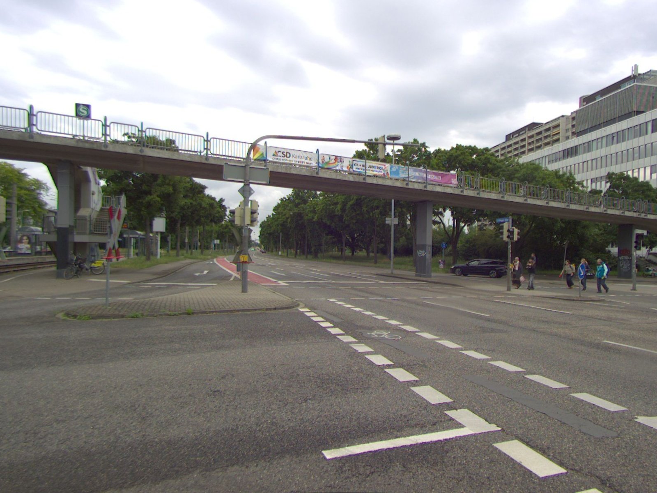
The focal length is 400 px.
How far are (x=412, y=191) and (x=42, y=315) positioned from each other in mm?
21513

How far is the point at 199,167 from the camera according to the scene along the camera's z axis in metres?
20.8

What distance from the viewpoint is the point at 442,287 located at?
632 inches

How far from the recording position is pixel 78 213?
2278 cm

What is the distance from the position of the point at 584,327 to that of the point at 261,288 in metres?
8.77

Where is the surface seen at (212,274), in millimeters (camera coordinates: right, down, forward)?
(-5213, 1231, 18535)

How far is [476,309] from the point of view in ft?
31.5

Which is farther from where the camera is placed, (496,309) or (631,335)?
(496,309)

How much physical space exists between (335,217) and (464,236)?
24.4m

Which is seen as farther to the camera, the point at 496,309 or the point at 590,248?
the point at 590,248

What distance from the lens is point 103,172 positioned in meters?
31.6

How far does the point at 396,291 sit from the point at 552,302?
479 cm

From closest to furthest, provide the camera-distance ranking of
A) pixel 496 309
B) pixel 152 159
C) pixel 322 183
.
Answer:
pixel 496 309, pixel 152 159, pixel 322 183

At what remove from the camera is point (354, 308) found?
896cm

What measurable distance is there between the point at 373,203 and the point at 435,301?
3830cm

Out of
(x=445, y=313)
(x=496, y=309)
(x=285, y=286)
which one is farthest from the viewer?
(x=285, y=286)

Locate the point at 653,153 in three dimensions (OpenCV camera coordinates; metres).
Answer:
(55.82, -15.42, 67.26)

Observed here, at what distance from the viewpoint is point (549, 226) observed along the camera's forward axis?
129ft

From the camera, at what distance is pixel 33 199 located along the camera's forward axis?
76298 mm

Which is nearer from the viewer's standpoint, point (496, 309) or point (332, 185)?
point (496, 309)

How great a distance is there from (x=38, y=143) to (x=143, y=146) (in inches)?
170

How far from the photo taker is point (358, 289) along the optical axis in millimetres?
13935

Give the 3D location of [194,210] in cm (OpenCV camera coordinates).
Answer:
(-1839, -481, 5667)
